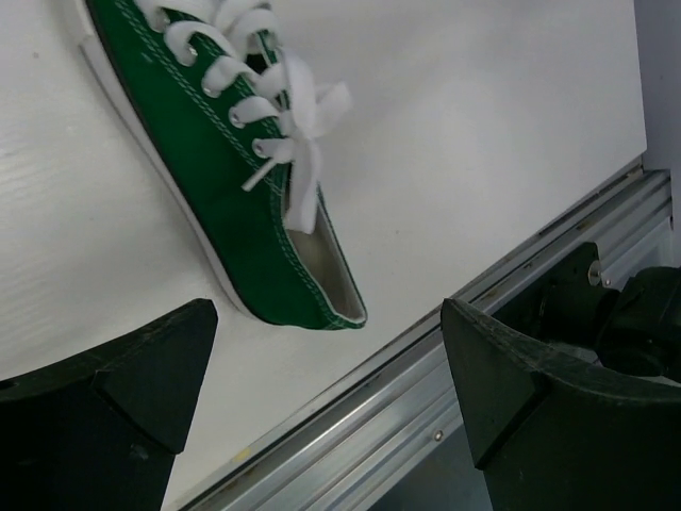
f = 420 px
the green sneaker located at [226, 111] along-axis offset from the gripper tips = 95 mm
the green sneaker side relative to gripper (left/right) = Left
